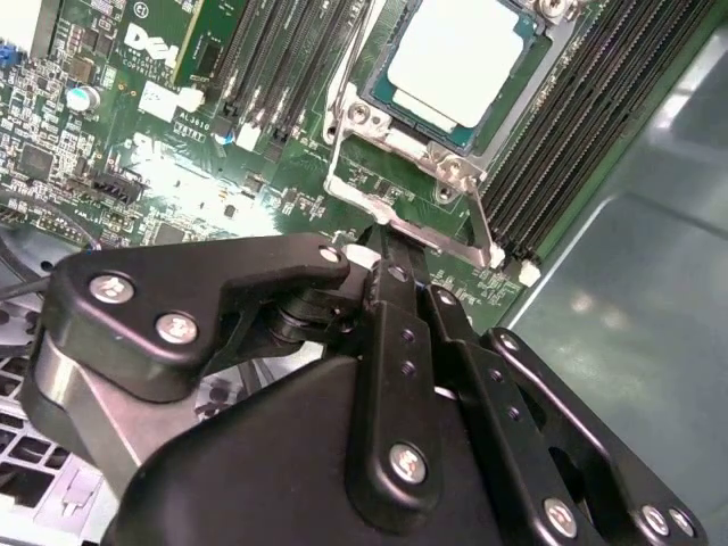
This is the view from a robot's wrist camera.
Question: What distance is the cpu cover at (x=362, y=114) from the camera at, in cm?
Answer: 17.9 centimetres

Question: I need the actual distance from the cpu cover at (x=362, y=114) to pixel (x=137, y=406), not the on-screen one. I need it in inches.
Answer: 5.7 inches

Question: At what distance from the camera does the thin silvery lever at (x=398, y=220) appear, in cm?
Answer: 16.0 centimetres

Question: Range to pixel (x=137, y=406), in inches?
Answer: 2.6 inches

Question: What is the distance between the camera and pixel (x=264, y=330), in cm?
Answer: 11.1 centimetres

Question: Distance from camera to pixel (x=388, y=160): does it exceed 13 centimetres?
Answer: Yes

